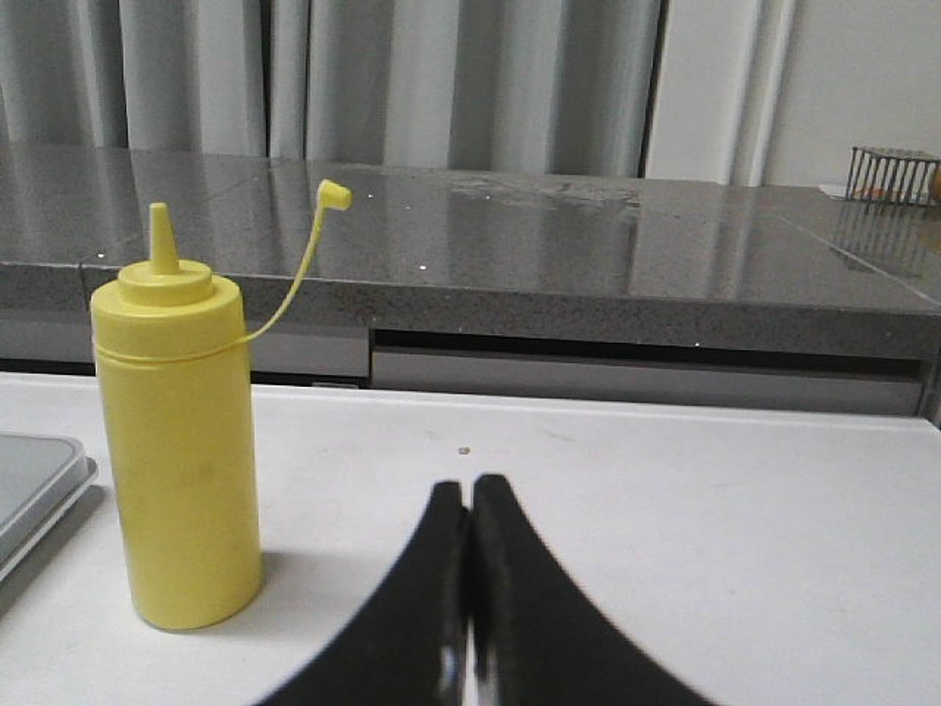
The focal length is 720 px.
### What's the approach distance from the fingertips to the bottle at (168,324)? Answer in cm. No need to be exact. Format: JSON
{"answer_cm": 18}

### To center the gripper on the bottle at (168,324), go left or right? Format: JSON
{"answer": "left"}

